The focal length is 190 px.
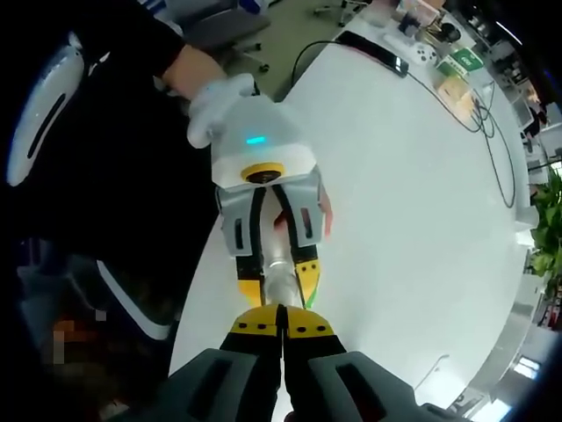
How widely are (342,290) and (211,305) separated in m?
0.183

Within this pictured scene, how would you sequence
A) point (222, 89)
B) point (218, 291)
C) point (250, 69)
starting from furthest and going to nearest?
1. point (250, 69)
2. point (218, 291)
3. point (222, 89)

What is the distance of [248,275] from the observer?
6.21 inches

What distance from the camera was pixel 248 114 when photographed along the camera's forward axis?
3.62 inches

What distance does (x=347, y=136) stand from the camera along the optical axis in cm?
24.0

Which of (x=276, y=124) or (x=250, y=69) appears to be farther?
(x=250, y=69)

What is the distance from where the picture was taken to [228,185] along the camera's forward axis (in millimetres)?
123

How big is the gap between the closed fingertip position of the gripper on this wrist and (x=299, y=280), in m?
0.031

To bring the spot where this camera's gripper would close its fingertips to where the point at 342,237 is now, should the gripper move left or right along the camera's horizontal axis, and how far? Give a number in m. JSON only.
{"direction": "right", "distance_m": 0.059}

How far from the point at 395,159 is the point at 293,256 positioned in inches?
8.56

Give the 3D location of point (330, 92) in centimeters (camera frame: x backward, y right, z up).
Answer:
(-24.0, 6.6, 19.5)

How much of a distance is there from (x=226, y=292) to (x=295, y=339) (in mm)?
179

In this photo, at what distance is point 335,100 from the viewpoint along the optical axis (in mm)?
240

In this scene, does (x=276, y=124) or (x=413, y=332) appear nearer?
(x=276, y=124)

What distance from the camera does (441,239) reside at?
0.245 meters

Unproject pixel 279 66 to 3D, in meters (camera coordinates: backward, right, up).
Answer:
(-1.001, -0.065, 1.069)

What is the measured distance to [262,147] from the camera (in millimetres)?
90

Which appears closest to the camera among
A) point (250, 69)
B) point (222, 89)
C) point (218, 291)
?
point (222, 89)

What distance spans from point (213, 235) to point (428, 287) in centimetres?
35.4

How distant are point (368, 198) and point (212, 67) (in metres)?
0.312

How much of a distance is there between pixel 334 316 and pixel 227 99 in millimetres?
272

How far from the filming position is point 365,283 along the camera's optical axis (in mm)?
235

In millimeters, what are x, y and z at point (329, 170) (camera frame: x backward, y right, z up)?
(-238, 54, 61)

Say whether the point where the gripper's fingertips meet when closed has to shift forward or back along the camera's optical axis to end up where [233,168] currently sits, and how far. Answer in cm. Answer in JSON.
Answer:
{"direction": "back", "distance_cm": 2.8}

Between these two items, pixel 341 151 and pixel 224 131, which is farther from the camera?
pixel 341 151

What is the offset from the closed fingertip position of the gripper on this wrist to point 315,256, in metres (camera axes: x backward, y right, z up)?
(-0.032, 0.012, 0.021)

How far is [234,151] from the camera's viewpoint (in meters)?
0.090
